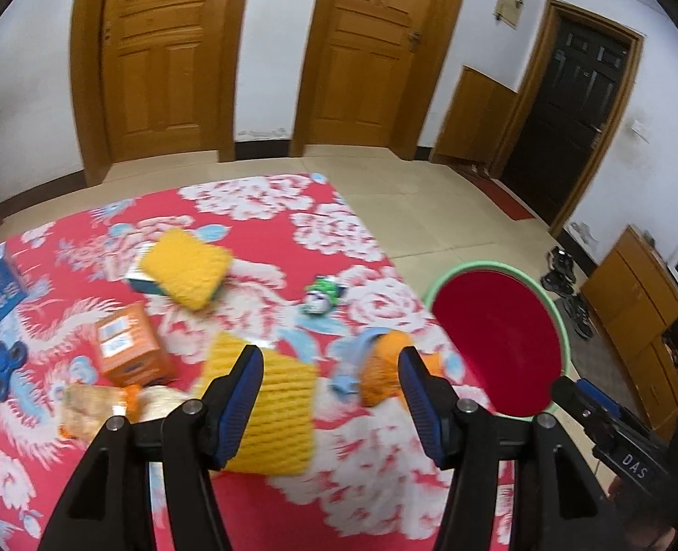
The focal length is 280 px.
What's the camera-distance offset of the spot at (171, 60) beyond the spot at (487, 323) in cm? Tell me briefly.
62.3 centimetres behind.
Work out which of the spot at (400, 174) and the spot at (160, 271) is closer to the camera. Tell me briefly.
The spot at (160, 271).
I'd like the distance from the camera to the spot at (554, 142). Measure in cm. Tell me briefly.
Approximately 169.5 centimetres.
How much distance separates the camera from the spot at (551, 328) in cm? Tell me briefly.
Looks like 33.6 centimetres.
If I'm looking through this camera, how far away is the spot at (352, 447) in cm? Tell me briefly.
Depth: 17.2 centimetres.
How far off is the spot at (554, 142) from the spot at (487, 323) in cm? Tell me briefly.
Estimated: 236.4 centimetres.
